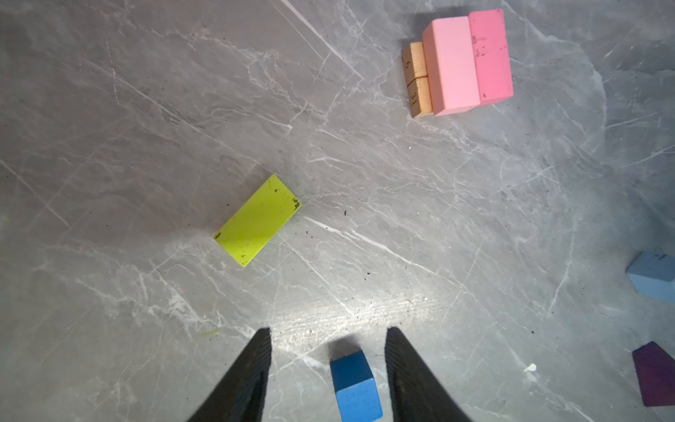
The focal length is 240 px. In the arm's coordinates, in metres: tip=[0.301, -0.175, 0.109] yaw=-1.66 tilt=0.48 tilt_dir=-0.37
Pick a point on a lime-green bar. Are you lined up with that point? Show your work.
Lime-green bar: pixel (257, 218)
Where the gripper would land: (309, 274)
Gap right in the image: about -0.038 m
Gap up in the image: about 0.043 m
Image right, in the arm's axes = (cos(yaw), sin(yaw)) = (cos(-1.66), sin(-1.66)) = (-0.089, -0.996)
Image up, in the arm's axes = (-sin(yaw), cos(yaw)) = (0.996, -0.089)
Move = gap right * image right + gap up * image up = -0.038 * (-0.089, -0.996) + 0.043 * (0.996, -0.089) = (0.046, 0.034) m
Target = tip + move = (0.301, -0.175) + (0.046, 0.034) = (0.347, -0.141) m
Length of the move = sqrt(0.046^2 + 0.034^2) = 0.057 m
Lined up (within 0.02 m)? 0.057 >= 0.02, so no
